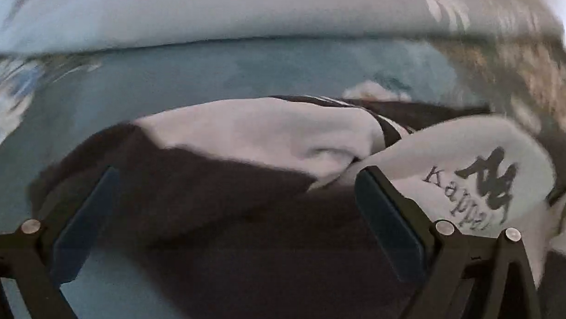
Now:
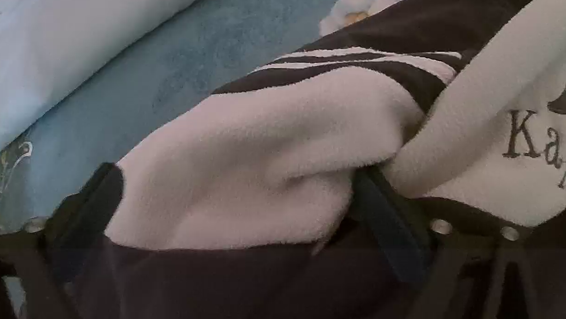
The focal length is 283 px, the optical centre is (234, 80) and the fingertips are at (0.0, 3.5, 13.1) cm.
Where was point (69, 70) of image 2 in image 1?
[158, 31]
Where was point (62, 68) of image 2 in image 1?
[152, 26]
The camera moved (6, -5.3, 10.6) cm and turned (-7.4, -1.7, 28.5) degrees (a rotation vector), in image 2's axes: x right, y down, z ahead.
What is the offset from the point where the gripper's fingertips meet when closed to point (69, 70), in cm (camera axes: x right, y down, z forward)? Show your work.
Same point in image 1: (158, 31)
Lens distortion: too large to triangulate
Depth by eye ≈ 28.1 cm
Right of the camera ≈ -18.6 cm
Down from the camera ≈ -1.2 cm
From the fingertips = (right, down, depth) − fingertips = (-18.6, -1.2, 28.1) − (0.0, 3.5, 13.1) = (-18.6, -4.7, 15.0) cm
Would closing now pinch that exact spot? no
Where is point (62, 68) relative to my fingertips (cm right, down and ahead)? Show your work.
Same point in image 1: (152, 26)
Lens distortion: too large to triangulate
Depth by eye ≈ 27.8 cm
Right of the camera ≈ -19.5 cm
Down from the camera ≈ -1.4 cm
From the fingertips = (right, down, depth) − fingertips = (-19.5, -1.4, 27.8) − (0.0, 3.5, 13.1) = (-19.5, -4.9, 14.7) cm
Would closing now pinch that exact spot? no
